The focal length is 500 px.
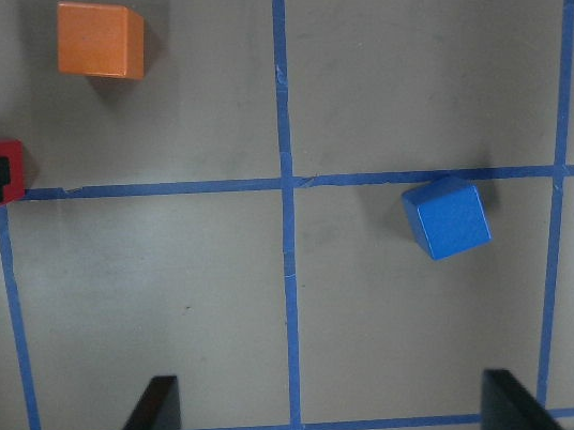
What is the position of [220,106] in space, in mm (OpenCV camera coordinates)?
(-56, -91, 415)

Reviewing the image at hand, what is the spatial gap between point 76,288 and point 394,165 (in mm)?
302

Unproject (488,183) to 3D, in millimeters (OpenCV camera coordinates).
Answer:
(177, -28, 436)

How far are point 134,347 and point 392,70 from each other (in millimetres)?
337

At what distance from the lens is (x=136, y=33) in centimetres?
37.6

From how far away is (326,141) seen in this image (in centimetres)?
42.4

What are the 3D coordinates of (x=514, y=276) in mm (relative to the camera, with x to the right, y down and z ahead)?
(209, 57, 456)

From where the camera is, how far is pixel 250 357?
467mm

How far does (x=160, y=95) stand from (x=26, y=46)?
0.370ft

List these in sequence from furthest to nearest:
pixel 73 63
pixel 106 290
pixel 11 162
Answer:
pixel 106 290
pixel 11 162
pixel 73 63

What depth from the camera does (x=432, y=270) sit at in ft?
1.484

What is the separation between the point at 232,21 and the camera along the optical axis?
40.0 centimetres

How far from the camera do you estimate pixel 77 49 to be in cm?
35.5

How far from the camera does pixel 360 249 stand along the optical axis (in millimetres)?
446

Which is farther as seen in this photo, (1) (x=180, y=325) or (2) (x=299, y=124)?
(1) (x=180, y=325)

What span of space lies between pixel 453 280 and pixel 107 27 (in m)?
0.356

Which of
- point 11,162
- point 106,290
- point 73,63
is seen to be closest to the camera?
point 73,63

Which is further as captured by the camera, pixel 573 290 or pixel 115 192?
pixel 573 290

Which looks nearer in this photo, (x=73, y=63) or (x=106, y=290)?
(x=73, y=63)

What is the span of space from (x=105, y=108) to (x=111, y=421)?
293 millimetres

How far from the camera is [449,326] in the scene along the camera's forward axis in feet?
1.528

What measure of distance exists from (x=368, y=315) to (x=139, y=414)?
0.357 metres

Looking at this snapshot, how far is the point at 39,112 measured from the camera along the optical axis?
412mm
